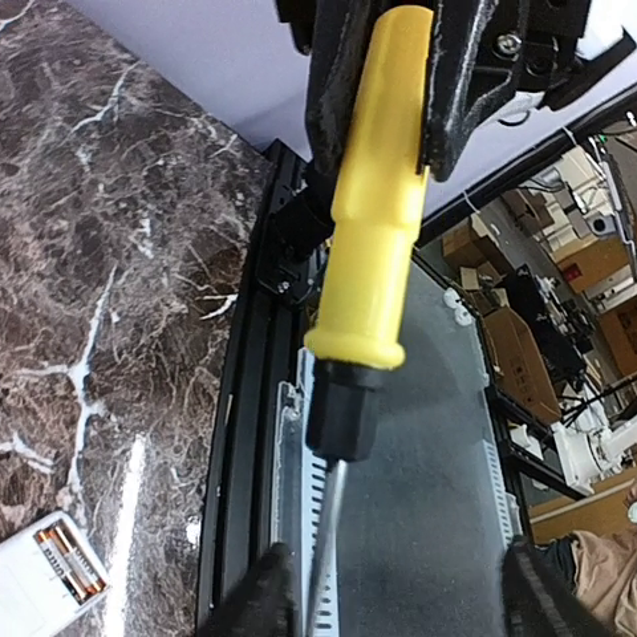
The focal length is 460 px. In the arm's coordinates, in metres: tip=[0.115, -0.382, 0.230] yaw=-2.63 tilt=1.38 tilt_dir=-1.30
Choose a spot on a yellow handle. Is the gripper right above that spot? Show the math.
Yellow handle: pixel (380, 193)
Spot straight below the gripper: (97, 605)
Offset right in the image ~ -0.055 m (as if seen from straight overhead; perspective puts the point's pixel right of the landing spot)
Offset up in the image ~ 0.038 m
Image right, in the arm's axes = (cos(yaw), sin(yaw)) = (cos(-2.63), sin(-2.63)) = (-0.872, -0.490)
Image up, in the arm's axes = (-sin(yaw), cos(yaw)) = (0.490, -0.872)
Move = offset right * image right + offset up * image up = -0.055 * (-0.872, -0.490) + 0.038 * (0.490, -0.872) = (0.067, -0.006) m
Goal = tip + move = (0.115, -0.382) + (0.067, -0.006) = (0.182, -0.388) m
Distance to move = sqrt(0.067**2 + (-0.006)**2) = 0.067 m
Lined up (within 0.02 m)? 0.067 >= 0.02, so no
